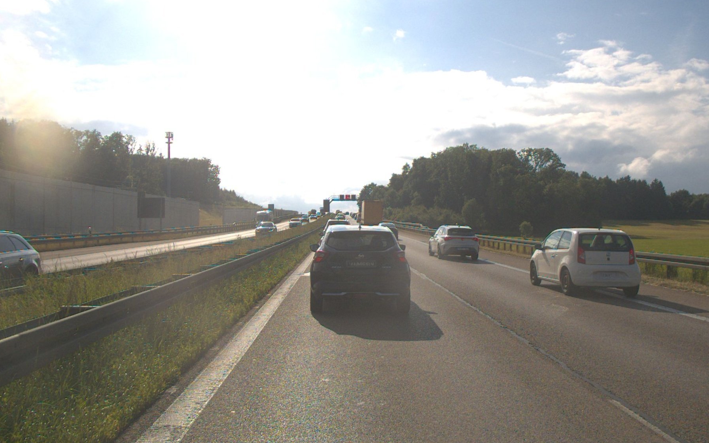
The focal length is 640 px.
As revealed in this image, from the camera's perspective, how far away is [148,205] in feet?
214

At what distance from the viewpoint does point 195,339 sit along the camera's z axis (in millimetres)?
7754

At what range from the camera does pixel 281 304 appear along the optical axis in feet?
39.1

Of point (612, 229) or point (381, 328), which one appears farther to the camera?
point (612, 229)

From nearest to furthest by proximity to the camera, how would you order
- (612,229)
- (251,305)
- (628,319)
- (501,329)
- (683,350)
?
(683,350) < (501,329) < (628,319) < (251,305) < (612,229)

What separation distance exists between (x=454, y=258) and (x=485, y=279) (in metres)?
10.3

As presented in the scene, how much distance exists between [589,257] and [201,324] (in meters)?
9.02

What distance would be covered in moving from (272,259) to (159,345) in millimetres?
12393

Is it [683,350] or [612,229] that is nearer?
[683,350]

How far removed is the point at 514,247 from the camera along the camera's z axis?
35351 mm

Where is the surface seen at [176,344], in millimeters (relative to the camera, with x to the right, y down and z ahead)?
(-1933, 1272, 6909)

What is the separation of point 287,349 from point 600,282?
339 inches

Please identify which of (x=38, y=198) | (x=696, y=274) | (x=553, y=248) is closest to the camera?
(x=553, y=248)

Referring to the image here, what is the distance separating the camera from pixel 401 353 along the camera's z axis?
751 centimetres

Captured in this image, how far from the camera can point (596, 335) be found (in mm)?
8903

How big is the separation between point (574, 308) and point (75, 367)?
9188 millimetres

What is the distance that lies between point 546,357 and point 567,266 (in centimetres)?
776

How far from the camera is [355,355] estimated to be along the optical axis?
7.45m

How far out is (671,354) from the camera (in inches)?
305

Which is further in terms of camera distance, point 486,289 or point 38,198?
point 38,198

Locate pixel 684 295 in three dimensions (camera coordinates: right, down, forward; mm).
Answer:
(7486, 1599, 14424)

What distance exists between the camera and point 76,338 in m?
5.28

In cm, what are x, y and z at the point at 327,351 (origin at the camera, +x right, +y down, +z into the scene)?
(-32, 148, 760)
